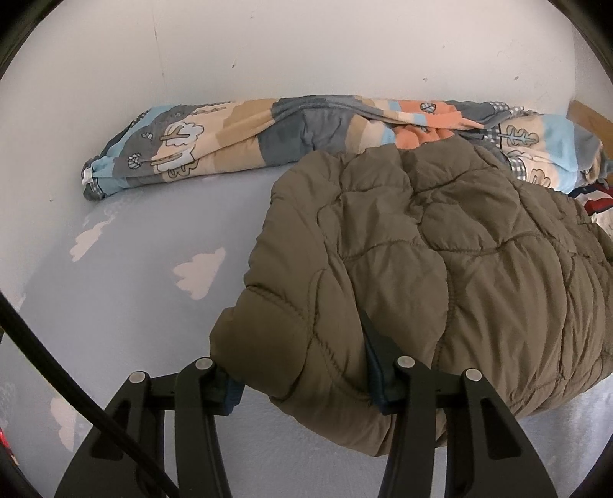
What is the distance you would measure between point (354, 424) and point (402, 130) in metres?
0.50

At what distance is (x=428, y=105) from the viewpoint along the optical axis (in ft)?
1.49

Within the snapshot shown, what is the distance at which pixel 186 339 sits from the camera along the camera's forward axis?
0.731ft

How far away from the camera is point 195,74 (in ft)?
2.29

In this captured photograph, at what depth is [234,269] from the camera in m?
0.29

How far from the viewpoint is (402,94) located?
2.240ft

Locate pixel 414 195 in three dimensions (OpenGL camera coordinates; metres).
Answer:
(0.100, 0.056, -0.194)

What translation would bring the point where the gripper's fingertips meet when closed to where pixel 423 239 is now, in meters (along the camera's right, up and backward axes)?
(0.086, 0.048, -0.024)

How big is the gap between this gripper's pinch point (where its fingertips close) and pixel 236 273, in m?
0.18

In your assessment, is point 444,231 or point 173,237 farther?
point 173,237

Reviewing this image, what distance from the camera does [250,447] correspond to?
14.4 cm

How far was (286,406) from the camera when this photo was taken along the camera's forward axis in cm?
9.1

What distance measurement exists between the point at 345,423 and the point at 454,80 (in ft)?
3.48

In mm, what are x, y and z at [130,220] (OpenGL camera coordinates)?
(-386, 83, -414)

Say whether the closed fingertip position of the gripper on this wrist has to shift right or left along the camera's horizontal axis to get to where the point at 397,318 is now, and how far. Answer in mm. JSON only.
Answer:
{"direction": "right", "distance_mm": 48}

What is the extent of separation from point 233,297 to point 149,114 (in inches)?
32.33

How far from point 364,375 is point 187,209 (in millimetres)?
431

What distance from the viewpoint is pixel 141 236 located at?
1.203 ft

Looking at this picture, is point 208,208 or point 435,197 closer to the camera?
point 435,197

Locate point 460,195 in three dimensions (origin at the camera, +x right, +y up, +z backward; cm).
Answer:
(14.1, 5.6, -17.5)

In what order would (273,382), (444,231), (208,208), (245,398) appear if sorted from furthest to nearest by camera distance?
(208,208) > (245,398) > (444,231) > (273,382)

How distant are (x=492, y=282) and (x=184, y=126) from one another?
2.277 ft

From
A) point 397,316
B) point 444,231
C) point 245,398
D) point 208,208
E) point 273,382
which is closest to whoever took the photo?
point 273,382

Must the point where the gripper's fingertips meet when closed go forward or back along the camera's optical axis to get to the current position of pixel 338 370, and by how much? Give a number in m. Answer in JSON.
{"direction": "back", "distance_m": 0.035}

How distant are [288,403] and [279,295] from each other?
0.165ft

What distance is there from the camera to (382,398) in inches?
2.53

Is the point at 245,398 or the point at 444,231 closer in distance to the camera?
the point at 444,231
